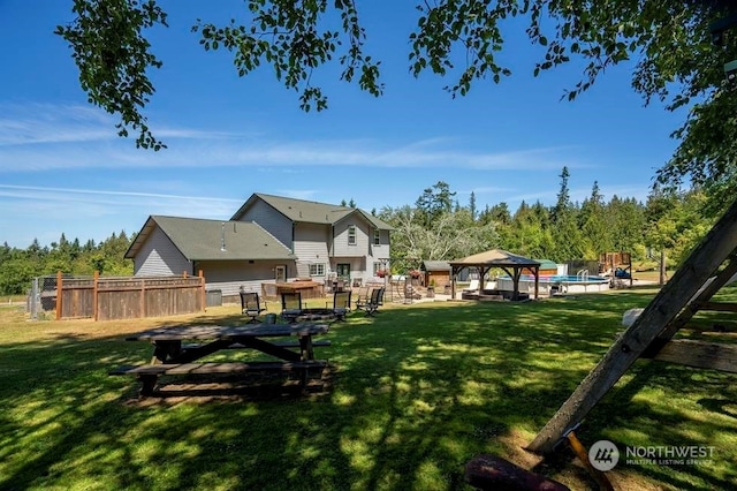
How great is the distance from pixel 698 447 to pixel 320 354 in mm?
5992

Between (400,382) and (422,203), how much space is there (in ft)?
198

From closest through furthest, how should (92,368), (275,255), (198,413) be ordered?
1. (198,413)
2. (92,368)
3. (275,255)

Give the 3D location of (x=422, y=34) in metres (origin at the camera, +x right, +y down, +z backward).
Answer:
(0.79, -3.12, -5.48)

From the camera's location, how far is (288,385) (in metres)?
5.80

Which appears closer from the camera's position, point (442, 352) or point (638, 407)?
point (638, 407)

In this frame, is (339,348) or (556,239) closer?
(339,348)

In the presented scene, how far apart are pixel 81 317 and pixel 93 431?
49.9ft

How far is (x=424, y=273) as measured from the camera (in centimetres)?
3662

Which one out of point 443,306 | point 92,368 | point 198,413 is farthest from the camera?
point 443,306

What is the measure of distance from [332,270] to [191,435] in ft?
96.5

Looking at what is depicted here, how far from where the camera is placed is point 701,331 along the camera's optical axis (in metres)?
4.23

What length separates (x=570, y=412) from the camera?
9.82 feet

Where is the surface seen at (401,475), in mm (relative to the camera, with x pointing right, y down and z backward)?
(297, 2077, -3355)

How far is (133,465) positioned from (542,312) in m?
13.0

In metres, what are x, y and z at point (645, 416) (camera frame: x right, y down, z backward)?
(3.16, 1.95, -4.24)

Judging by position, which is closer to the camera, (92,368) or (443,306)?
(92,368)

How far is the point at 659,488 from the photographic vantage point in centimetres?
303

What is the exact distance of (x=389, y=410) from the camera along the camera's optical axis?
4.73 meters

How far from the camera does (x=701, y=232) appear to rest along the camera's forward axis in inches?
1019

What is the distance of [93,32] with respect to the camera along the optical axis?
17.3ft

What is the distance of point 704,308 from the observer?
392 centimetres

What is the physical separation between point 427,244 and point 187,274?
31461 mm
